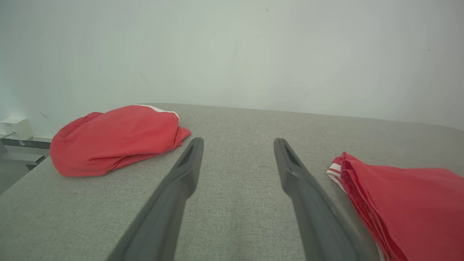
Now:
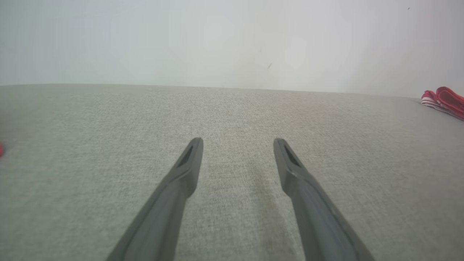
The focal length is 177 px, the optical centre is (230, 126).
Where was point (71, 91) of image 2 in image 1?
[195, 109]
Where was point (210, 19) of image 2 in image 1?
[266, 64]
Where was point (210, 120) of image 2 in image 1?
[268, 128]
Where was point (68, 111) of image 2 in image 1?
[202, 119]
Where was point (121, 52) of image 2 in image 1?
[208, 84]
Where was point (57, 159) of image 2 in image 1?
[211, 137]
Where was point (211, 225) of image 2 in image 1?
[272, 162]
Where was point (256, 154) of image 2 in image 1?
[290, 144]
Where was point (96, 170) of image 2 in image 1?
[228, 142]
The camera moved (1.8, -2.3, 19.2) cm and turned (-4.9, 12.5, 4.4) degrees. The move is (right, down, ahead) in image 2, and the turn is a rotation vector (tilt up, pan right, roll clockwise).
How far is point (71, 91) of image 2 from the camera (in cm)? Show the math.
Same point in image 1: (195, 109)
Lens distortion: too large to triangulate
Depth ≈ 21.9 cm
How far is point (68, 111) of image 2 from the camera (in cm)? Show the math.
Same point in image 1: (202, 119)
Lens distortion: too large to triangulate
Depth ≈ 17.2 cm
